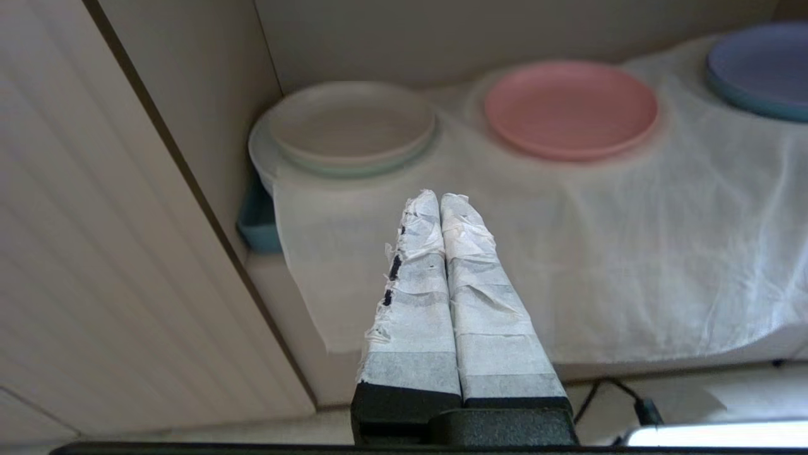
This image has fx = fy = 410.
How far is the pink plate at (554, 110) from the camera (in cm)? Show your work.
Physical span: about 19.5 cm
Edge pixels: (485, 110), (657, 110)
Apparent span = 657 - 485 = 172 px
Distance = focal length * physical span / apparent span = 410 * 19.5 / 172 = 46.5 cm
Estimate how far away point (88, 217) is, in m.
0.356
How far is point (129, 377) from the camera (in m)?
0.539
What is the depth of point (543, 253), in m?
0.450
